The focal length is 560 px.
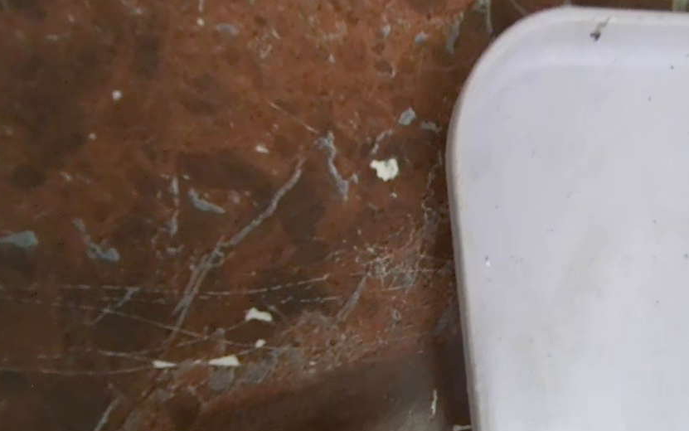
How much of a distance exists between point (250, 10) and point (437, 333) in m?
0.078

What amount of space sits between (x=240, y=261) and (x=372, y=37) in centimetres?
5.6

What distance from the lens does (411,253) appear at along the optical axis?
13.4 centimetres

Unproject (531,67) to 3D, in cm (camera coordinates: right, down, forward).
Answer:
(4.7, -3.5, 13.8)

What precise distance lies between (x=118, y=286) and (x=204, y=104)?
3.8cm

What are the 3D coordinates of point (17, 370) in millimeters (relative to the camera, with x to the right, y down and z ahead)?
(-59, 28, 121)

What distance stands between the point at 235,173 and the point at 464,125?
52 millimetres

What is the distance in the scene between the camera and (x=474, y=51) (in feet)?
0.460

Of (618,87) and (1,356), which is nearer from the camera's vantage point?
(1,356)

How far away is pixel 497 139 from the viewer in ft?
0.443

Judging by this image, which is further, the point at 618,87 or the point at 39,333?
the point at 618,87

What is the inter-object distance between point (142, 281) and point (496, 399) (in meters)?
0.083

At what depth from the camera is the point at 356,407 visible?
130 millimetres

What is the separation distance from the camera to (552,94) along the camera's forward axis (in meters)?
0.139

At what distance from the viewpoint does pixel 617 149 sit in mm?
143

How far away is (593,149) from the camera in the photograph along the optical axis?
14.1 centimetres

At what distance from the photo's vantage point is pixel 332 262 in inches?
5.15

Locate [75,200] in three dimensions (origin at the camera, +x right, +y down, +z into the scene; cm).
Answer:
(-4.9, -0.1, 12.4)

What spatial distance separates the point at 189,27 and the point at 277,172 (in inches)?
1.23

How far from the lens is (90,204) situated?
12.4 cm
